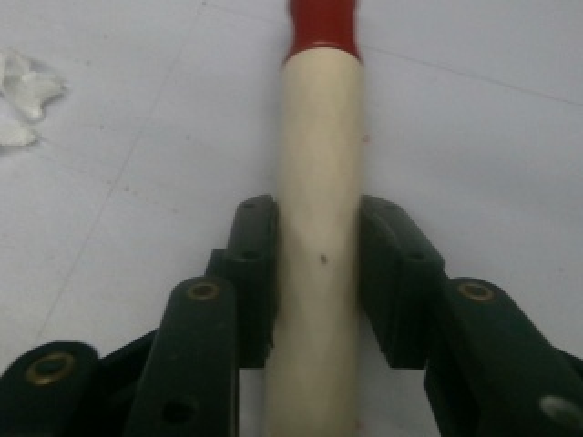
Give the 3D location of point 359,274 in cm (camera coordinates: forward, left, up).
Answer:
(9.1, -1.6, -1.3)

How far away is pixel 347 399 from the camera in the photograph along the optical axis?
0.265ft

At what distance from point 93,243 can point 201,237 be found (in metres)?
0.030

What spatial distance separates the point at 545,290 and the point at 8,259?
0.149 metres

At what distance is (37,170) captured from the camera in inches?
4.56

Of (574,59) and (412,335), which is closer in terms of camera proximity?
(412,335)

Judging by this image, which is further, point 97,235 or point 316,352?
point 97,235

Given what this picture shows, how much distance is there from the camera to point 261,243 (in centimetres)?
7.9

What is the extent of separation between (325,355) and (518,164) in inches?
3.42

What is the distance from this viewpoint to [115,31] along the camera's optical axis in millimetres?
133

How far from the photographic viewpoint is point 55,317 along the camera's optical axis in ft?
0.338

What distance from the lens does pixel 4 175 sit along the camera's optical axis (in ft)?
0.377

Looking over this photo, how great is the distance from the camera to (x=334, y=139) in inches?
3.71

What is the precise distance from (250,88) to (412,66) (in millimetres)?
54

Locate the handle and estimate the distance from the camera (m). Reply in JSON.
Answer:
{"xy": [317, 153], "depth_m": 0.093}

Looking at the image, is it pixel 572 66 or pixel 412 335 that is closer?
pixel 412 335

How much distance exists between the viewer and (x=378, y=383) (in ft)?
0.333

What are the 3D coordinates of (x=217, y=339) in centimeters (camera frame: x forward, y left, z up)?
(6.1, 1.1, -1.9)
